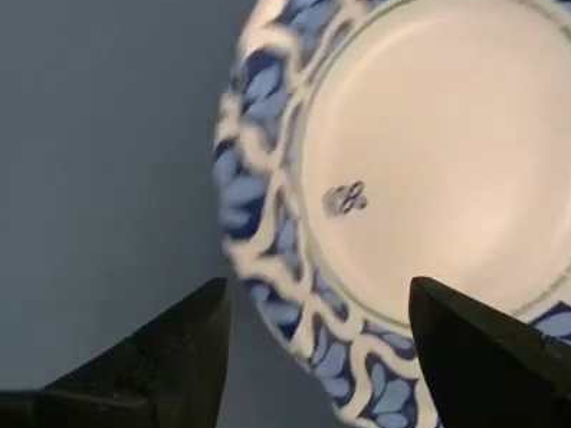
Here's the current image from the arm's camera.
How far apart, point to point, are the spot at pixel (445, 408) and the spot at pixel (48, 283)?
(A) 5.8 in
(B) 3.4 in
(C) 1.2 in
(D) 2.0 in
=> A
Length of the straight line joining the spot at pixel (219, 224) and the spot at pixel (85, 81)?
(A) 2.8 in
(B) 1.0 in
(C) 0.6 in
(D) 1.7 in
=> A
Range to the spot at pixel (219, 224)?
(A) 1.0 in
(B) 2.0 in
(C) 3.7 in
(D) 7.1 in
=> D
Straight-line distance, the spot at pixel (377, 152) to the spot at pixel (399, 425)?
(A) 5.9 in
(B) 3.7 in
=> B
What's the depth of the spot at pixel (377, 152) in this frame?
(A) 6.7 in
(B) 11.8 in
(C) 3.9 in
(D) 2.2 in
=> A
